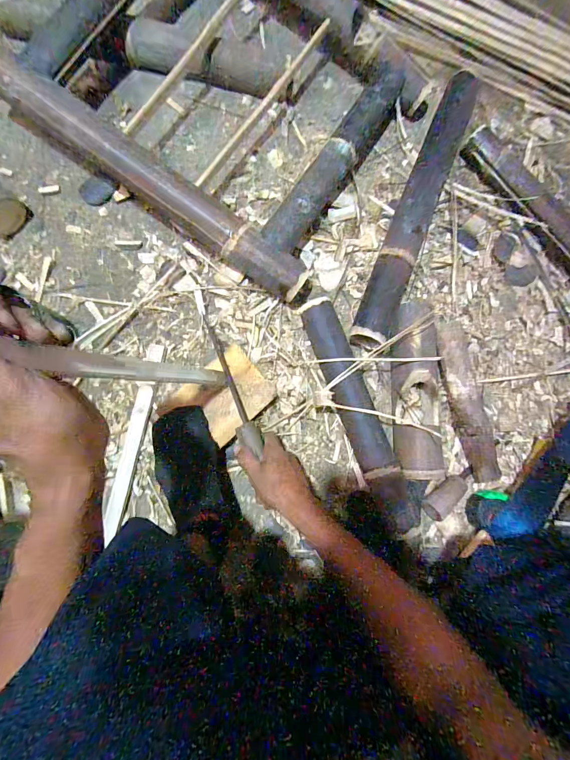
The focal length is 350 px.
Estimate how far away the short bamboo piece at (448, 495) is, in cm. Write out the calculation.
Edges: (428, 516), (465, 479)
True span ≈ 9.2 cm
Span in the image = √((465 - 428)² + (516 - 479)²) = 52 px
Depth = focal length × true span / span in the image = 350 × 9.2 / 52 = 61.9 cm
